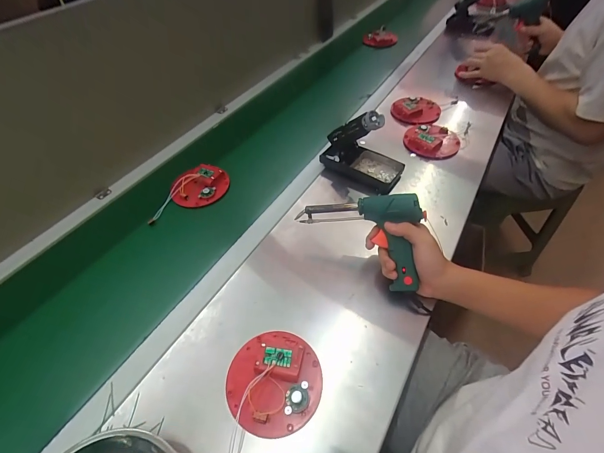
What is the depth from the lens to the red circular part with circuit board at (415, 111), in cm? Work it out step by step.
Edge pixels: (390, 111), (441, 110)
Real size across the line of sight: about 13.6 cm
Apparent size = sqrt((441 - 390)^2 + (111 - 110)^2) = 51 px
Focal length: about 300 px
Distance from the camera = focal length * real size / apparent size = 300 * 13.6 / 51 = 80.0 cm
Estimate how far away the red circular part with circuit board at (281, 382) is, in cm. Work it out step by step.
Edge pixels: (273, 331), (273, 439)
Real size across the line of sight: about 14.1 cm
Apparent size = 439 - 331 = 108 px
Distance from the camera = focal length * real size / apparent size = 300 * 14.1 / 108 = 39.2 cm
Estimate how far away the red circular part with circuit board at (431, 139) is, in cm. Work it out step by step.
Edge pixels: (404, 134), (460, 148)
Real size across the line of sight: about 13.5 cm
Apparent size = sqrt((460 - 404)^2 + (148 - 134)^2) = 58 px
Distance from the camera = focal length * real size / apparent size = 300 * 13.5 / 58 = 69.8 cm
